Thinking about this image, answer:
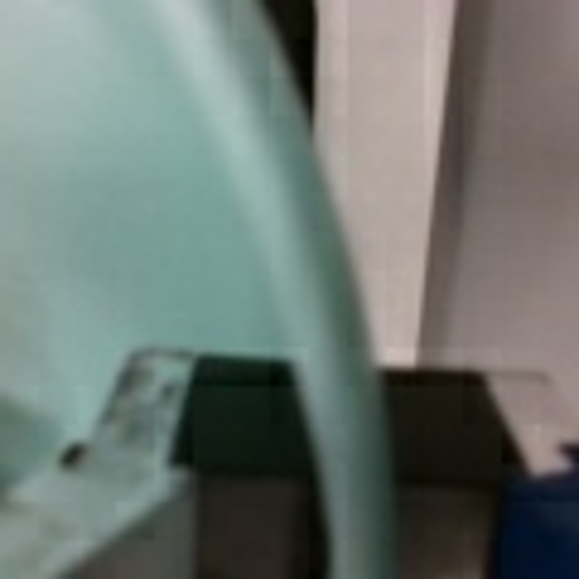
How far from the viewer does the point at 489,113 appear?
0.142m

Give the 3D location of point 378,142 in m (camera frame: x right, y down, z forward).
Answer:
(0.010, -0.027, 0.116)

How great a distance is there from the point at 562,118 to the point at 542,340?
0.048 metres

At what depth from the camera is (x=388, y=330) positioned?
13.0 cm

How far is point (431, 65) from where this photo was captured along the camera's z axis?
0.111 m

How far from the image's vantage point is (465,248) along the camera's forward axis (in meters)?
0.155

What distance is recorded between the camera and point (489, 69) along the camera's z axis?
0.456ft

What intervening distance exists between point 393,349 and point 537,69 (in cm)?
5.9

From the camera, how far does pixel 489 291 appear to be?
15.8cm

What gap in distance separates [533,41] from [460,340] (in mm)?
63

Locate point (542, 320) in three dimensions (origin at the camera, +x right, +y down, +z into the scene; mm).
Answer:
(49, 1, 159)

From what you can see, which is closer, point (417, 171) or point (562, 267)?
point (417, 171)

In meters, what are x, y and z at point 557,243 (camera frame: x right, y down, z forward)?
(0.050, -0.015, 0.152)

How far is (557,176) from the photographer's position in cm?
14.6

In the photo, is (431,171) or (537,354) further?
(537,354)

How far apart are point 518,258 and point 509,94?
0.034 m

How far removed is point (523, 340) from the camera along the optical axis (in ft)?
0.532

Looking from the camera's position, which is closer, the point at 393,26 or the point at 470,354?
the point at 393,26

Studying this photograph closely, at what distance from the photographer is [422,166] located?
0.117m

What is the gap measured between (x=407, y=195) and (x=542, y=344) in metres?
0.061
